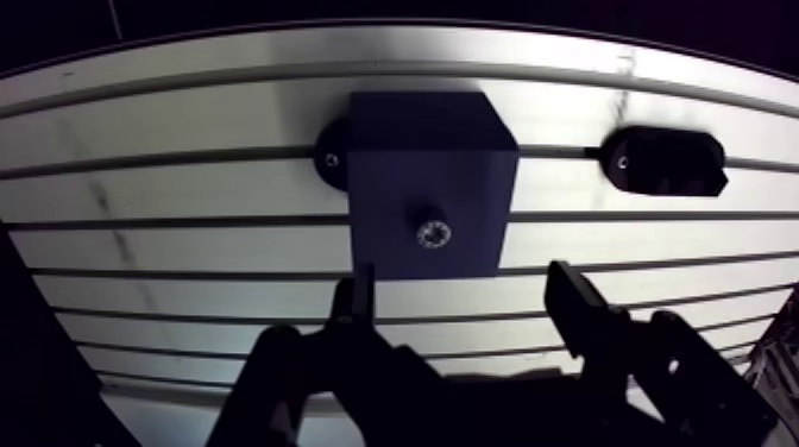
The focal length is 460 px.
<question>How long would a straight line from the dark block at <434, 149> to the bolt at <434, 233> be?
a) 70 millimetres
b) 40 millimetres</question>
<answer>b</answer>
